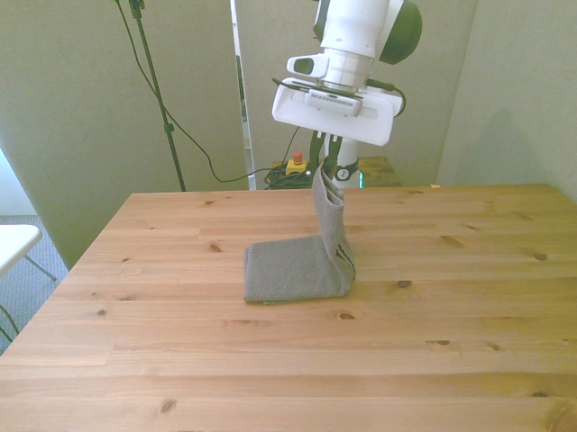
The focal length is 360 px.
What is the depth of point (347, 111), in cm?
57.1
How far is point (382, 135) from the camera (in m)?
0.573
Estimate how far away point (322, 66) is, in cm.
53.6
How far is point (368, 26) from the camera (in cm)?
50.6
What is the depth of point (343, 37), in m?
0.515
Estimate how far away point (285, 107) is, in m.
0.590
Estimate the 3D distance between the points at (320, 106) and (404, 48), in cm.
17.5
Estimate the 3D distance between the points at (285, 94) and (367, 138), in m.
0.152
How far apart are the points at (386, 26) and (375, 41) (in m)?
0.073
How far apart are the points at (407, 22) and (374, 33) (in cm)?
10.1
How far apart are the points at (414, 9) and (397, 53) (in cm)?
6.9
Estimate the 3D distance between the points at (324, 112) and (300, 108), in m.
0.039
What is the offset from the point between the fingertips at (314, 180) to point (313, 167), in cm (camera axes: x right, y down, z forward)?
-0.3, -2.0, -2.0
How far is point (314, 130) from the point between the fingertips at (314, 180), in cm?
9.2
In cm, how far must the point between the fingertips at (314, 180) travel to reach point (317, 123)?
10.5
